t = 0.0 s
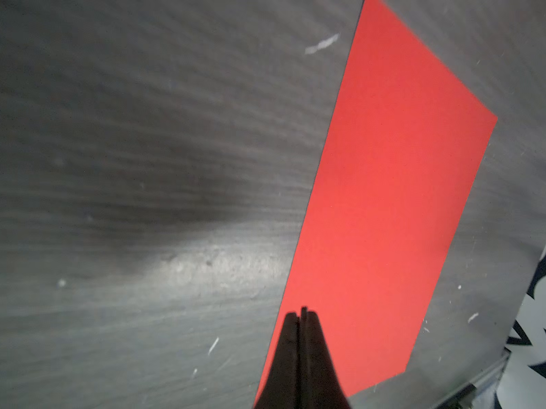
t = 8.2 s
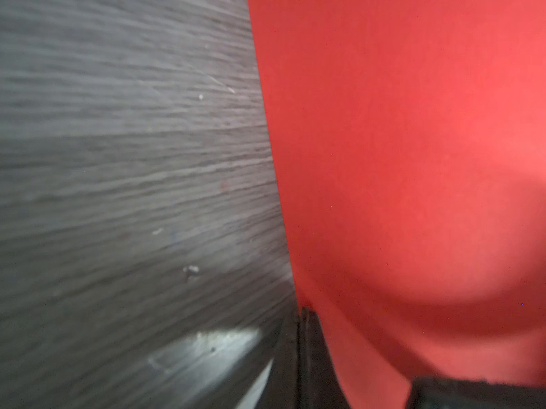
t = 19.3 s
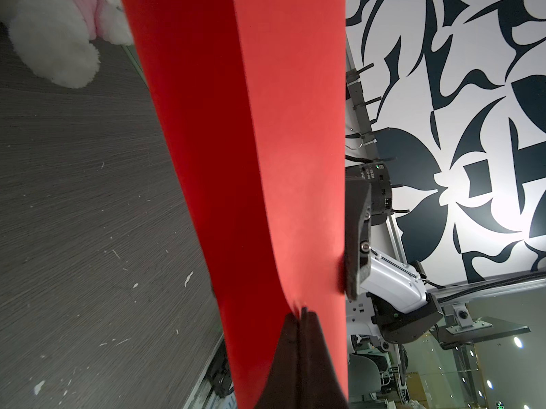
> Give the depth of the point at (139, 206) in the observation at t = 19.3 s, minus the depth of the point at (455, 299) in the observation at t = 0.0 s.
15.8cm.
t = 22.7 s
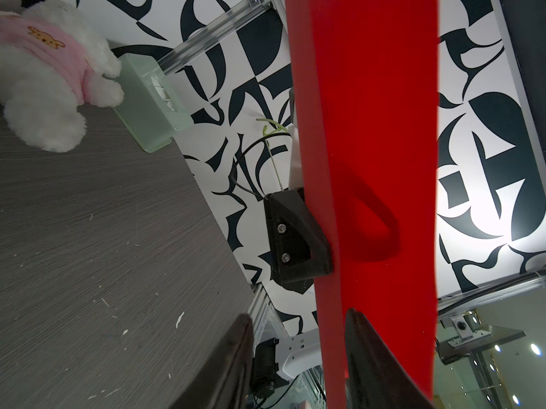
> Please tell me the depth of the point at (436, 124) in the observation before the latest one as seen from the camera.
58.9cm.
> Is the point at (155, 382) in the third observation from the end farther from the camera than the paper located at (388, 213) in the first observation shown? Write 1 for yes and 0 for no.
0
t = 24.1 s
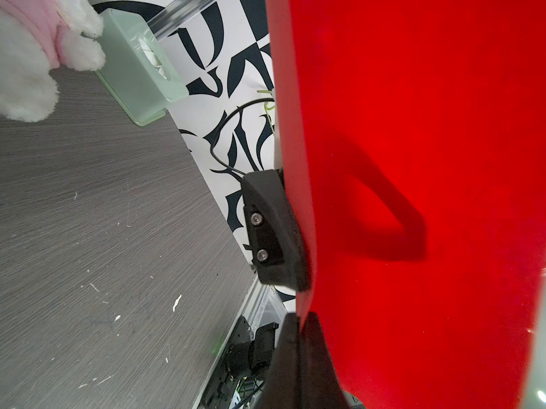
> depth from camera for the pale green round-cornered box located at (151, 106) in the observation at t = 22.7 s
56.4cm.
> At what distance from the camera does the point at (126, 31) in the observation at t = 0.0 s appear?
8.9cm.
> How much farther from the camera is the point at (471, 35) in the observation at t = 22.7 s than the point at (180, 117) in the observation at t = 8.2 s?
48.4cm.
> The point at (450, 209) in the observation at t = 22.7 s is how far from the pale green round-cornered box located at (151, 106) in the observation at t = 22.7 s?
86.7cm.
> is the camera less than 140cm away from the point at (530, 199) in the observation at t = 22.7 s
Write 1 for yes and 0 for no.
1
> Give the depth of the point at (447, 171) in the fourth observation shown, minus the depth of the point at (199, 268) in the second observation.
55.8cm.
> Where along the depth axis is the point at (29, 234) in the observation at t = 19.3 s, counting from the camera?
30.8cm.
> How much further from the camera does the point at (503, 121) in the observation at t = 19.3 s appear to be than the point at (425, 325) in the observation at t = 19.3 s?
18.9cm.
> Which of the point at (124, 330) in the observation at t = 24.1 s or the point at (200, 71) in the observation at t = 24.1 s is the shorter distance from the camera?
The point at (124, 330) in the observation at t = 24.1 s.
